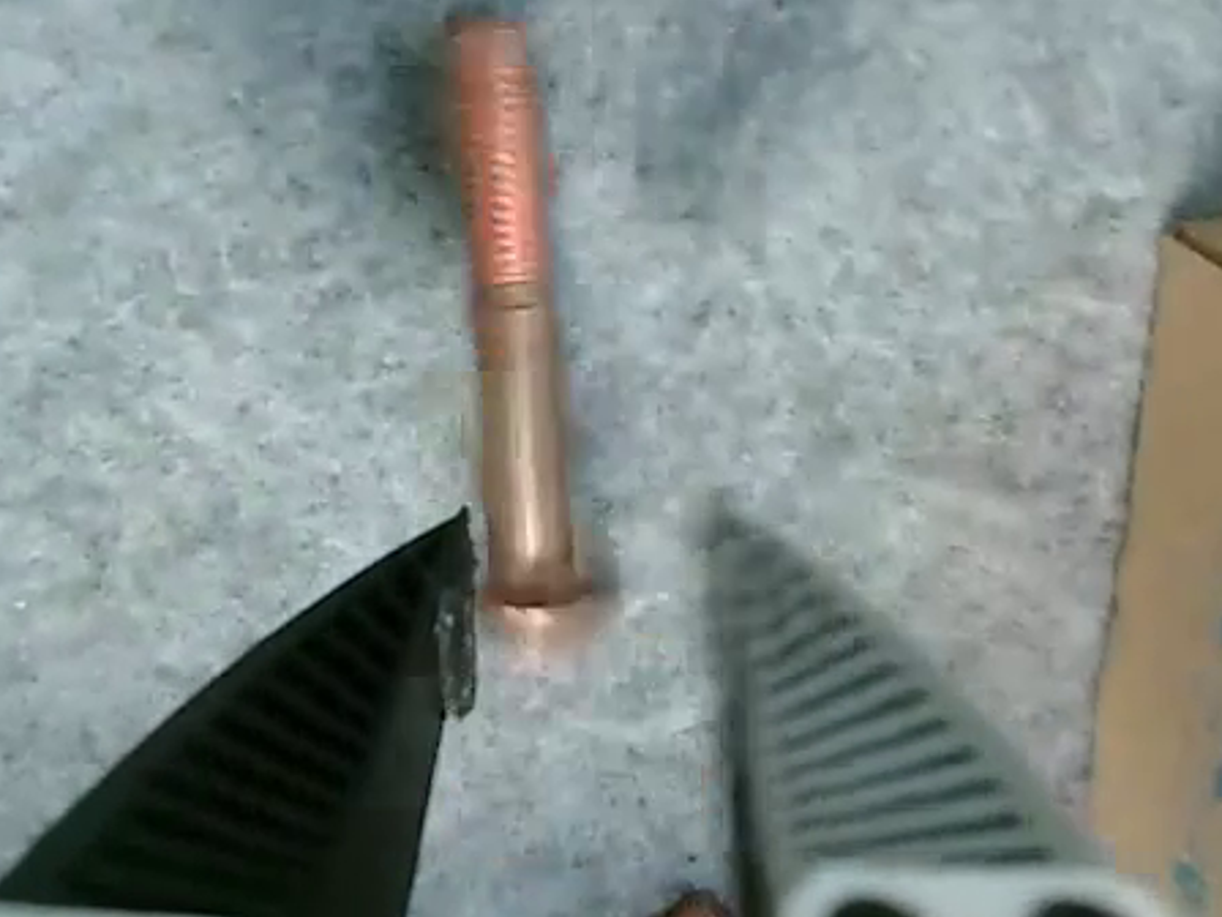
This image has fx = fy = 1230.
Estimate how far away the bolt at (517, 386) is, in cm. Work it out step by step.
True size ≈ 7.3 cm
Edges: (480, 15), (540, 606)
Apparent size = √((540 - 480)² + (606 - 15)²) = 594 px
Depth = focal length · true size / apparent size = 1230 · 7.3 / 594 = 15.1 cm
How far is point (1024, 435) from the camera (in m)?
0.166
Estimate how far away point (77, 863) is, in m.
0.083
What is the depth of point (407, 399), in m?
0.148
